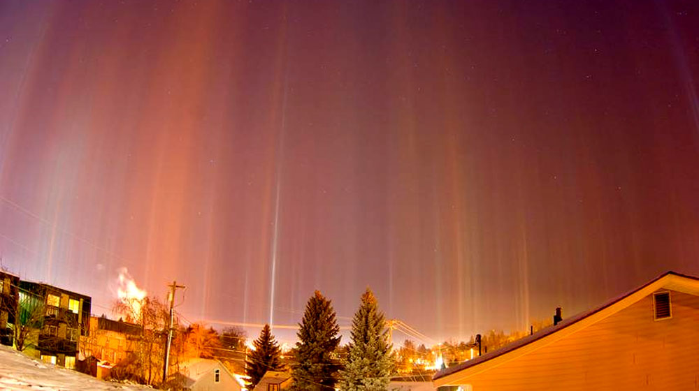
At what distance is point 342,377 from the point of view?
170ft

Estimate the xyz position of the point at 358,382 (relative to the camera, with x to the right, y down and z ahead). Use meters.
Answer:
(0.74, 15.86, 51.12)

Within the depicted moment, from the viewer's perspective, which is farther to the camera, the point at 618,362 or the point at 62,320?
the point at 62,320

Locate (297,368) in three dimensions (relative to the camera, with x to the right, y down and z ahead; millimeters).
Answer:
(-4912, 16317, 56844)

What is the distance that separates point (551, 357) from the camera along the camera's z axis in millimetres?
20078

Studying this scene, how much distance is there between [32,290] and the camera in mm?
41281

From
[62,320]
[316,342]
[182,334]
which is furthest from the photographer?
[182,334]

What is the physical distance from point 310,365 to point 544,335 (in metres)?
39.5

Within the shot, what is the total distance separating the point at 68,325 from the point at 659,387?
138ft

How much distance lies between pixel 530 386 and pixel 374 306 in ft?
107

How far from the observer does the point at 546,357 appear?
2006 centimetres

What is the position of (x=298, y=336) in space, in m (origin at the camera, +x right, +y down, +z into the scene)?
(-4.88, 13.56, 58.03)

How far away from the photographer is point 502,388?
19.9 metres

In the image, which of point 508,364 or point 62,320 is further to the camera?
point 62,320

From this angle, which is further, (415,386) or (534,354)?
(415,386)

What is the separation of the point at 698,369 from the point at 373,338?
33.3 meters

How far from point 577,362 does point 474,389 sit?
3.59m

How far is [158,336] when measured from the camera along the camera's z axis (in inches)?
1956

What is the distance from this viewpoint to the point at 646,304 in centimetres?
2069

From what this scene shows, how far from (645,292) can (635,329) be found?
51.0 inches

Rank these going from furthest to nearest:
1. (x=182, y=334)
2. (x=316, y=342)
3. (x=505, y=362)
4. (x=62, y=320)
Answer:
(x=182, y=334) > (x=316, y=342) > (x=62, y=320) > (x=505, y=362)

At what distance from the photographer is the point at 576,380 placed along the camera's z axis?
20094mm

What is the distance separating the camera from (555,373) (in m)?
20.0
